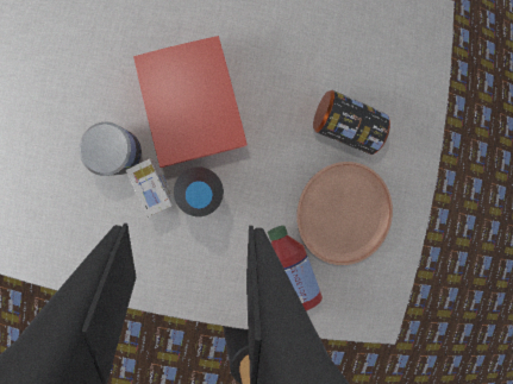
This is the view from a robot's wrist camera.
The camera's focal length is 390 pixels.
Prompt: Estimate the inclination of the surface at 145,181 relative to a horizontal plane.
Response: 0 deg.

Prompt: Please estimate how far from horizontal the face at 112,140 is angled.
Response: 0 deg.

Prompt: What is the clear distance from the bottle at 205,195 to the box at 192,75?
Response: 13mm.

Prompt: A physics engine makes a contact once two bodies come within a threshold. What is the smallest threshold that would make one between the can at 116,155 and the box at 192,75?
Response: 26mm.

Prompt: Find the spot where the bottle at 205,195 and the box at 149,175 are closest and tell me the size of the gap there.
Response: 10mm.

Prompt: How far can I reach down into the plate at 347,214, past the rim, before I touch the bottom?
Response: 11mm.

